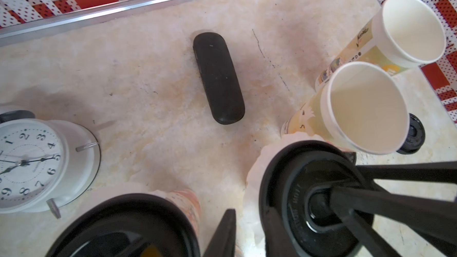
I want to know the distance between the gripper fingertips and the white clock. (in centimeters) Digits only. 27.7
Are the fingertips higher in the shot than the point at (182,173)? no
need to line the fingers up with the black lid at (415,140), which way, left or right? right
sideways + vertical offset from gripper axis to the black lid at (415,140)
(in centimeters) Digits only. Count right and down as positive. (34.1, 10.8)
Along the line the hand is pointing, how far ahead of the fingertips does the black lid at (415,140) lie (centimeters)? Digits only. 23.7
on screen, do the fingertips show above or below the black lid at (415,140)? below
